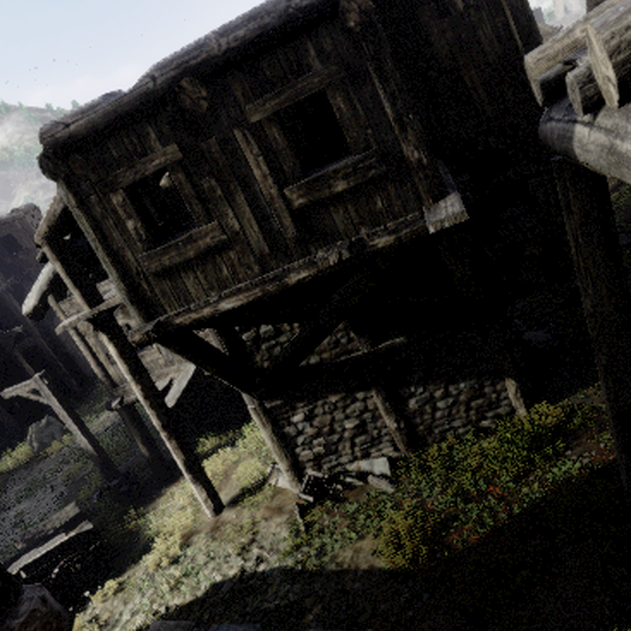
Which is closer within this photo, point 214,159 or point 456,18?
point 214,159

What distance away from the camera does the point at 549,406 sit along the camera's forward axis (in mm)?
10664

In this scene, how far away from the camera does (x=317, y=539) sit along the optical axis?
1010 centimetres

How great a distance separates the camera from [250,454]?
1479 centimetres

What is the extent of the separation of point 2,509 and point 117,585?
10.6 metres

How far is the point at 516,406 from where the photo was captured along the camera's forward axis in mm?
10563

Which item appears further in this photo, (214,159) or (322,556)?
(322,556)

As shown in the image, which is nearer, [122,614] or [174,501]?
[122,614]

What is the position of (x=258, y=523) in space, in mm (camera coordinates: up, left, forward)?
(-4357, 1179, 11613)

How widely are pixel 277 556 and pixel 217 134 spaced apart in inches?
293

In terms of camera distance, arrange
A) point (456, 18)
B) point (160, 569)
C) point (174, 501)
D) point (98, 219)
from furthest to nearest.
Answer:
point (174, 501) > point (160, 569) > point (456, 18) > point (98, 219)

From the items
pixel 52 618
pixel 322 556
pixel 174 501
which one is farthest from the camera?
pixel 174 501

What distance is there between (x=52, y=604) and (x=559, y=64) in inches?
201

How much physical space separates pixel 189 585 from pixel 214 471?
4168 millimetres

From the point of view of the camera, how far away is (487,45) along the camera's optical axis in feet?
27.5

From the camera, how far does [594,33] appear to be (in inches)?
105

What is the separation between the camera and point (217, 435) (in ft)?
54.9

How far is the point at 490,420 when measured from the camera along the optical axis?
35.3 feet

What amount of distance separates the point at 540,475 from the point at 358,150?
19.5ft

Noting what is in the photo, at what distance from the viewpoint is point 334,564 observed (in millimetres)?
9266

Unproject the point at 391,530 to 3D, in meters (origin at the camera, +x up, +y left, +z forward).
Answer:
(-3.63, -1.28, 9.28)

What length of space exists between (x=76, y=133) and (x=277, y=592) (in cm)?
775

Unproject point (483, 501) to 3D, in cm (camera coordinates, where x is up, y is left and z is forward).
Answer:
(-299, -271, 878)
